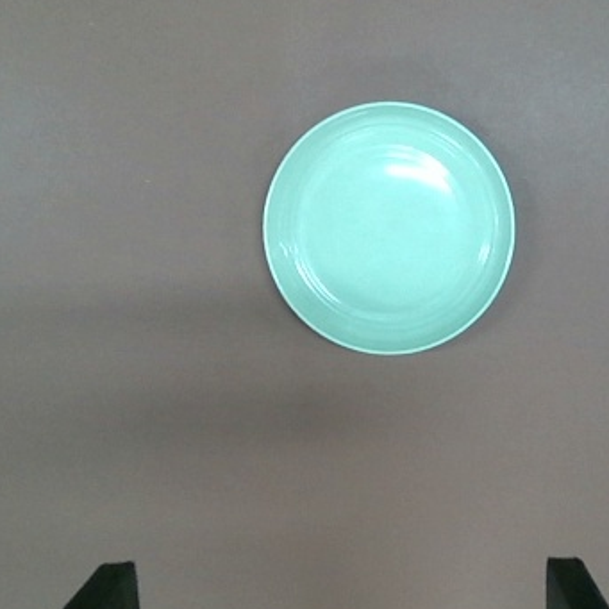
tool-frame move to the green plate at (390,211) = Right by 0.7 inches; up by 4.0 inches; forward by 16.1 inches.
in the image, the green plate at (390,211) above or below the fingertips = Above.
